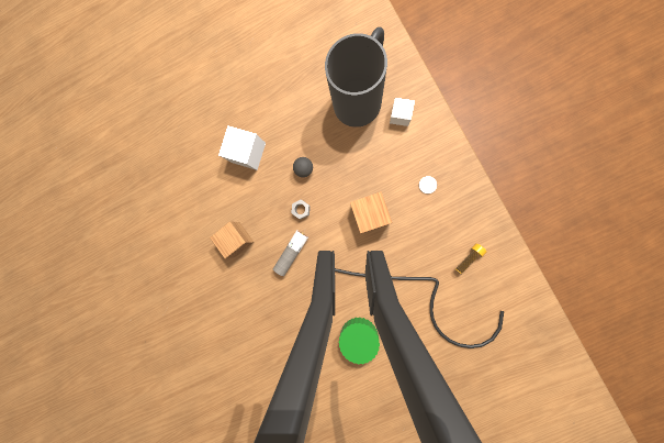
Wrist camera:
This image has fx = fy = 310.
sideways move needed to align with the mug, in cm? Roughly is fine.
3 right
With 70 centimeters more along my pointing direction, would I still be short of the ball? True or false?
false
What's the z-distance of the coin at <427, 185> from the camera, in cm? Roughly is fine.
46
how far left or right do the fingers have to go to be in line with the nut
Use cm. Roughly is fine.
6 left
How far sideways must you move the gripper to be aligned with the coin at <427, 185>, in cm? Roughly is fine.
14 right
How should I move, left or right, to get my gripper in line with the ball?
left
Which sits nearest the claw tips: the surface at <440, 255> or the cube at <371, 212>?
cube at <371, 212>
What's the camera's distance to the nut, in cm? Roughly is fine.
48
